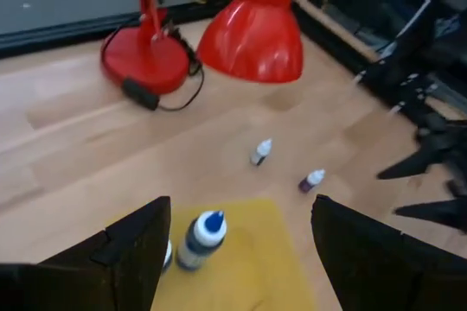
Q: How far apart sideways are the gripper tips and the yellow tray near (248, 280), and in what direction? (in m)
A: 0.039 metres right.
Q: I need the distance between the fingertips and the bottle near (206, 233). (in m)
A: roughly 0.140 metres
Q: Compute the distance between the fingertips and the white cap near (316, 177). (in m)
A: 0.324 metres from the fingertips.
Q: How far forward along the tool axis does the yellow tray sit relative to the gripper's fingertips? (in m)
A: Around 0.161 metres to go.
